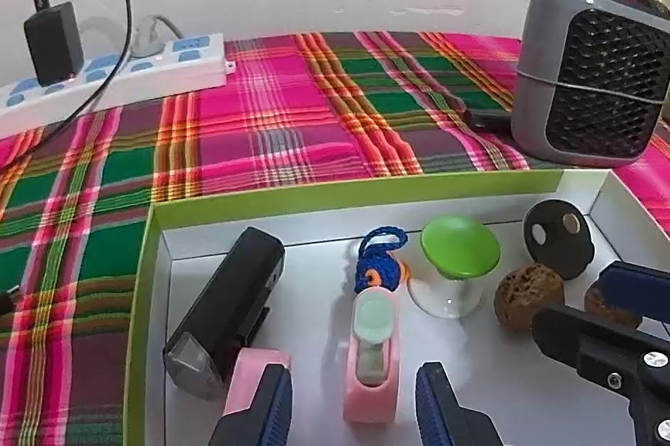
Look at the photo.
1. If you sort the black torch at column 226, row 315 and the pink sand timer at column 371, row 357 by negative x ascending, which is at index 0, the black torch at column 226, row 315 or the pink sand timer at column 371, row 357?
The pink sand timer.
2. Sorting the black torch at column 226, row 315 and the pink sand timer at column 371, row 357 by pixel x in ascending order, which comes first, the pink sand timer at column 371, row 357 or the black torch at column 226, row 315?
The black torch.
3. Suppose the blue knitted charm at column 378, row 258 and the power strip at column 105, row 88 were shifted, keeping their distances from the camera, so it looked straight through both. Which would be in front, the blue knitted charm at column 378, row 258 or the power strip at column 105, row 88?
The blue knitted charm.
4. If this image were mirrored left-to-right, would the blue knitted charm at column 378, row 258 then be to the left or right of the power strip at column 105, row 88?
Left.
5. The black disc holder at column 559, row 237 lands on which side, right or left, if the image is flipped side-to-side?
Left.
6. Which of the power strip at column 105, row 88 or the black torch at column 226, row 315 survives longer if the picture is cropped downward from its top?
The black torch.
